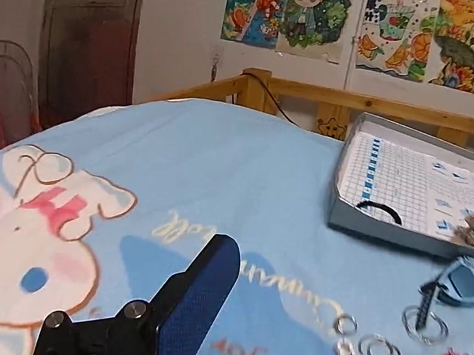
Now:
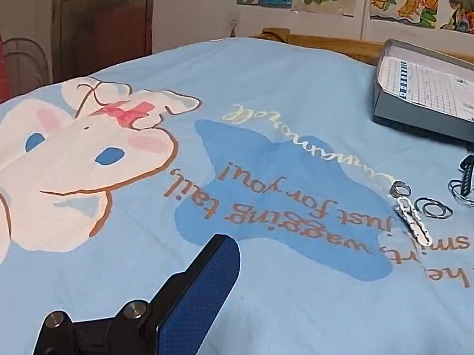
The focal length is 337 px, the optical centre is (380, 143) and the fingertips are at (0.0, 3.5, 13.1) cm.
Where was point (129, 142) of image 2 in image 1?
[53, 261]
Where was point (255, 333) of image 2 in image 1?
out of view
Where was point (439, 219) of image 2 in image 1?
out of view
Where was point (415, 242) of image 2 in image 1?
out of view
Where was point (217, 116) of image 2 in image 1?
[147, 230]
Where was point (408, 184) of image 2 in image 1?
[355, 318]
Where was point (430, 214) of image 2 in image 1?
out of view
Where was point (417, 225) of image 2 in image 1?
out of view
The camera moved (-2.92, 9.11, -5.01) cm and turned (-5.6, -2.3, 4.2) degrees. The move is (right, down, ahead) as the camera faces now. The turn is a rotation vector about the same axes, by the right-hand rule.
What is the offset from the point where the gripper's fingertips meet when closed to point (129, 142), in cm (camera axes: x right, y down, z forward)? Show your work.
Match in image 1: (53, 261)
Lens distortion: too large to triangulate
Depth by eye ≈ 21.5 cm
Right of the camera ≈ -20.1 cm
Down from the camera ≈ -0.1 cm
Offset = (right, down, depth) - fingertips = (-20.1, -0.1, 21.5) - (0.0, 3.5, 13.1) = (-20.1, -3.6, 8.4) cm
Would closing now pinch that exact spot? no
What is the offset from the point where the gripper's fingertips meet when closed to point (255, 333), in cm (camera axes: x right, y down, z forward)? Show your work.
Match in image 1: out of view, so can't triangulate
Depth by eye ≈ 13.6 cm
Right of the camera ≈ -6.1 cm
Down from the camera ≈ 9.2 cm
Offset = (right, down, depth) - fingertips = (-6.1, 9.2, 13.6) - (0.0, 3.5, 13.1) = (-6.1, 5.7, 0.5) cm
Would closing now pinch that exact spot? no
